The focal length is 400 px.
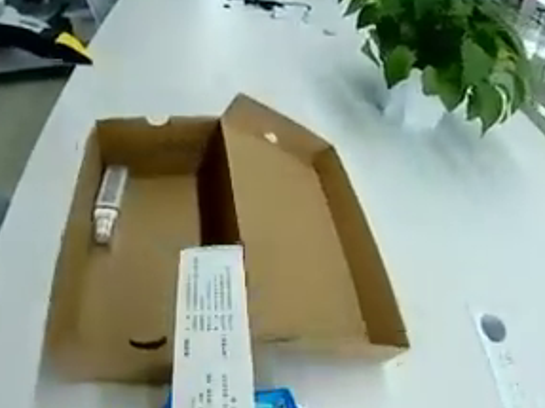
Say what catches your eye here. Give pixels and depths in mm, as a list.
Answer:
- open brown cardboard shoe box (234, 234): 354 mm
- narrow white printed carton (215, 386): 120 mm
- small pale bottle (109, 204): 421 mm

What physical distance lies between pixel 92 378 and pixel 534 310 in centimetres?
55.2

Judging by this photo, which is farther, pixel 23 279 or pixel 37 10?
pixel 37 10

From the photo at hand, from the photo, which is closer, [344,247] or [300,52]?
[344,247]

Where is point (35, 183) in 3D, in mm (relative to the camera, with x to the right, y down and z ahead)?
(-316, -38, 472)

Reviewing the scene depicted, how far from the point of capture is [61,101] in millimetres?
631

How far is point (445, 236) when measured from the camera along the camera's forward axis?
1.732ft

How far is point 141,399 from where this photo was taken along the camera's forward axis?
301 mm

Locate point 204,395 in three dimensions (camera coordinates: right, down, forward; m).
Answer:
(-0.021, 0.061, 0.117)

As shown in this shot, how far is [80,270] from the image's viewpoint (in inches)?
13.81

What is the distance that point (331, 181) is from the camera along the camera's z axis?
0.515m

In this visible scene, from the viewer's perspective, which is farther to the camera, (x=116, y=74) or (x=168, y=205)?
(x=116, y=74)

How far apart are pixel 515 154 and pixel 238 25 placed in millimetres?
771

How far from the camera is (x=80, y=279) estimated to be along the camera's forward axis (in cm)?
34.8

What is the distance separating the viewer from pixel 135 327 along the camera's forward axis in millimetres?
349

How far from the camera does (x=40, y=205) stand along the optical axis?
1.458 ft

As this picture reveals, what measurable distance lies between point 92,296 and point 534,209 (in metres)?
0.740

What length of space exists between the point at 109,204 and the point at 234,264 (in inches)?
12.01
